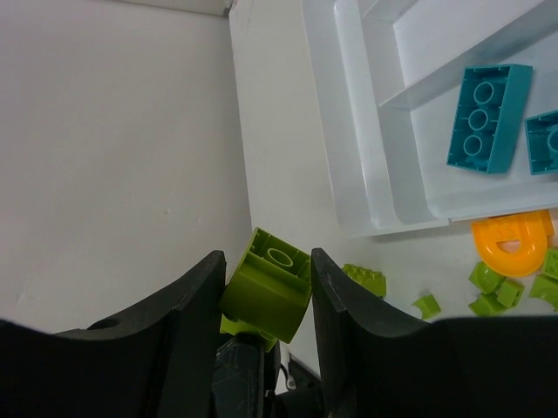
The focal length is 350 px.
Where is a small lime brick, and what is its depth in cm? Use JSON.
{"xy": [510, 292], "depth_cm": 22.6}
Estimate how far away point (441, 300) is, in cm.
28.8
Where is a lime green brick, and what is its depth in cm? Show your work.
Location: (483, 276)
Edges: (479, 288), (491, 270)
Size in the image = sqrt((491 - 479)^2 + (288 - 270)^2) = 22 px
Physical size: about 1.5 cm
Depth = focal length * physical size / size in the image = 350 * 1.5 / 22 = 23.9 cm
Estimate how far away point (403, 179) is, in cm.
27.9
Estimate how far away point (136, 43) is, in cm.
74.7
